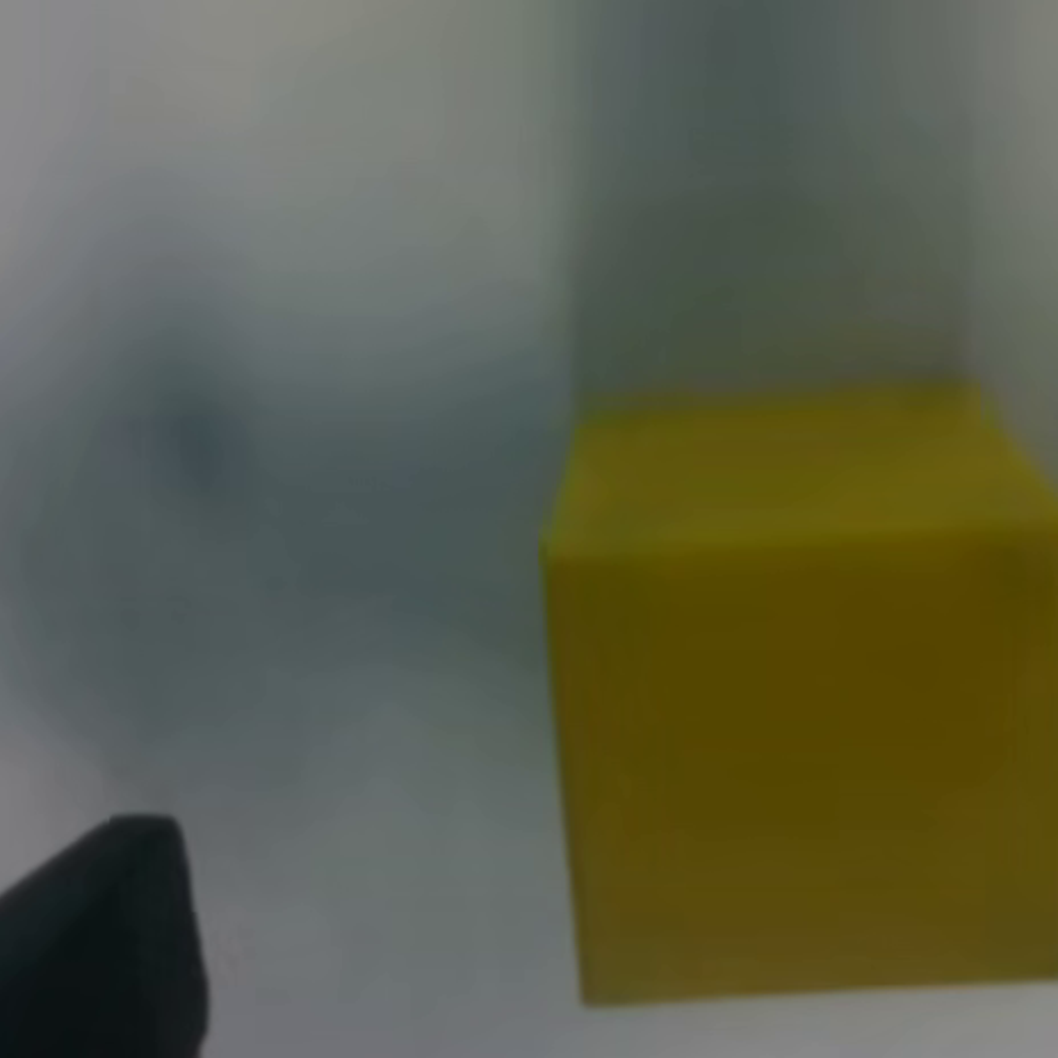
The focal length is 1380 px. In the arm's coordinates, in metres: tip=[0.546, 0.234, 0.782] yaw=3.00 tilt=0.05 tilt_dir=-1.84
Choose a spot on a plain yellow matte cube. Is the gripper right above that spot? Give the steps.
Plain yellow matte cube: at (808, 694)
Going straight down, the gripper lands at: (743, 856)
Error right in the picture ~ 0.004 m
Error up in the picture ~ 0.021 m
Picture right, in the arm's axes = (cos(yaw), sin(yaw)) = (cos(3.00), sin(3.00)) = (-0.990, 0.141)
Picture up, in the arm's axes = (-sin(yaw), cos(yaw)) = (-0.141, -0.990)
Move = error right * picture right + error up * picture up = 0.004 * (-0.990, 0.141) + 0.021 * (-0.141, -0.990) = (-0.007, -0.020) m
New position = tip + move = (0.546, 0.234) + (-0.007, -0.020) = (0.539, 0.214) m
Distance to move = sqrt((-0.007)**2 + (-0.020)**2) = 0.021 m
Lined up (within 0.02 m)? 0.021 >= 0.02, so no
